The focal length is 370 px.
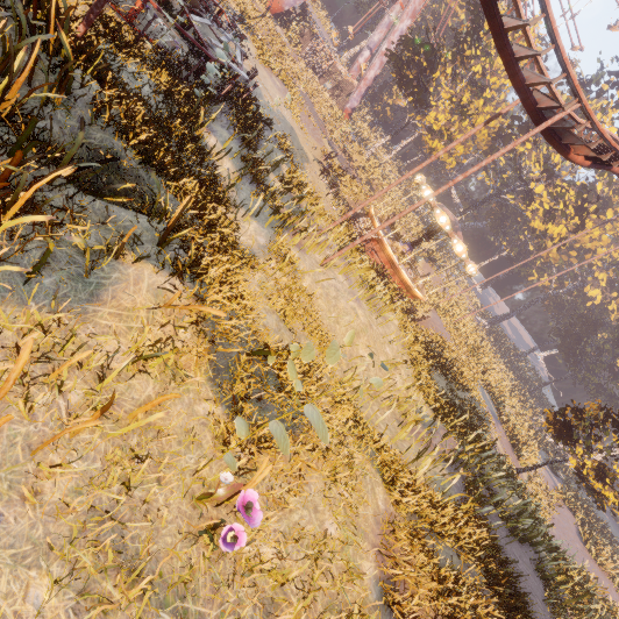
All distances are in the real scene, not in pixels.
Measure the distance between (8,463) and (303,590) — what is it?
379 centimetres

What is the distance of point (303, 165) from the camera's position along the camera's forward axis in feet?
71.3

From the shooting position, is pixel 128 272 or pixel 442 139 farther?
pixel 442 139

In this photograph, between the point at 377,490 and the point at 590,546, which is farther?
the point at 590,546

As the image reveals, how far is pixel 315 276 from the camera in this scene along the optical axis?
1352 cm

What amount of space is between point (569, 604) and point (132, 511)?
16077 mm

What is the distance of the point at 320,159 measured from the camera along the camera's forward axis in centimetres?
2654

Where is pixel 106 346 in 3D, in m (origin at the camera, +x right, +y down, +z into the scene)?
(-2.59, 0.47, 4.57)

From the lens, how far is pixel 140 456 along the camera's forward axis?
4185 mm

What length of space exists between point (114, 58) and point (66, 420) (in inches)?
417

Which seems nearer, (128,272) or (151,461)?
(151,461)

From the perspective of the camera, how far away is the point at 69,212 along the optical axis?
15.9ft

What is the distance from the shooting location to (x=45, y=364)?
12.5 ft

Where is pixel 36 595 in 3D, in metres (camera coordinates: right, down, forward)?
(-2.14, 2.24, 2.76)

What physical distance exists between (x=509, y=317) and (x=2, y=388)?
78358 millimetres

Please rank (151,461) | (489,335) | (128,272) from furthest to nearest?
(489,335)
(128,272)
(151,461)

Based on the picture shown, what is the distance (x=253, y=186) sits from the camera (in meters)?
14.2

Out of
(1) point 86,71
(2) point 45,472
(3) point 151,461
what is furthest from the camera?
(1) point 86,71

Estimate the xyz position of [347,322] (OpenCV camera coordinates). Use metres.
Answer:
(1.37, 0.51, 14.09)

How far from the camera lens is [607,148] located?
16.8 metres

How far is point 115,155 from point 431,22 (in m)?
85.3

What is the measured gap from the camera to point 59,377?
3.87 meters

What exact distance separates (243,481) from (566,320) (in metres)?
74.6
